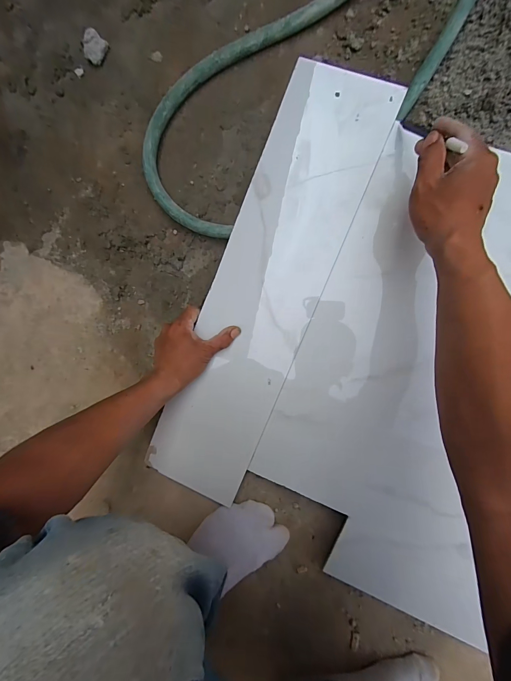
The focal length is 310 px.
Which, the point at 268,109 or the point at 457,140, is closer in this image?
the point at 457,140

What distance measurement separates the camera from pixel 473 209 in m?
0.272

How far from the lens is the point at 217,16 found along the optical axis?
0.462m

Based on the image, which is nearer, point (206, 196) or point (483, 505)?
point (483, 505)

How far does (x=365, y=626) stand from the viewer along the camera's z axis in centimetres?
48.5

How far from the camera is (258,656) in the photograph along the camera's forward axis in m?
0.473

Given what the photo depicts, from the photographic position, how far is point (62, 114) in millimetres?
497

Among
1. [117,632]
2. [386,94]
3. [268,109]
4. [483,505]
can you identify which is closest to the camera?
[117,632]

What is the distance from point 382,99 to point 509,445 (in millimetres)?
403

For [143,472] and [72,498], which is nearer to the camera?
[72,498]

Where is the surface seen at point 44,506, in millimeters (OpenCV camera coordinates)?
(-180, 141, 266)

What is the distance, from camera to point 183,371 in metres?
0.408

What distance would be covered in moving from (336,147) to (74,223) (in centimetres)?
40.8

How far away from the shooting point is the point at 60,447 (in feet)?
1.001

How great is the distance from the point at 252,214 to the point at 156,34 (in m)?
0.329

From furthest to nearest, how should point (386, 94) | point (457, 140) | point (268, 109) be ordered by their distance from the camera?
point (268, 109), point (386, 94), point (457, 140)

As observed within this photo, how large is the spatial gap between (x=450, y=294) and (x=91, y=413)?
37.2 centimetres

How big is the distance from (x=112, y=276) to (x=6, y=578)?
417mm

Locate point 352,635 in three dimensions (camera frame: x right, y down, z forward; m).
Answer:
(0.151, 0.459, 0.485)

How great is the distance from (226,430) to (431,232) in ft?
1.156

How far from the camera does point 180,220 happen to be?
45.1 centimetres

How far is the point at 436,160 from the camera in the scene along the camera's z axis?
0.293 meters

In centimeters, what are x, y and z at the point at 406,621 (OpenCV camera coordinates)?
(23.4, 43.5, 48.2)
